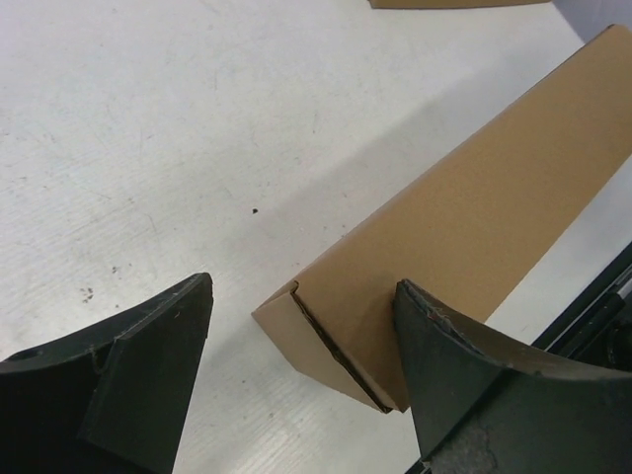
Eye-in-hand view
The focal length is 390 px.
Q1. How far away from the viewer does the point at 543,349 sit? (in cm) Format: JSON
A1. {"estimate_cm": 37.5}

Q2. What distance is there between the point at 337,457 and the point at 295,455? (in cm) Format: JSON
A2. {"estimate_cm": 3.4}

Q3. For this photo, is the point at 465,361 or the point at 337,457 closer to the camera? Format: JSON
A3. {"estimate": "point at 465,361"}

Q4. What's the range from the camera to the point at 295,455? (in cm) Format: JSON
A4. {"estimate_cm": 30.3}

Q5. From the camera's point of view, is the point at 343,420 or the point at 449,438 farther away? Format: JSON
A5. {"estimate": "point at 343,420"}

Q6. Find the real distance, not the image one, between the point at 543,349 and the point at 449,438. (in cm) Format: JSON
A6. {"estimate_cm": 35.2}

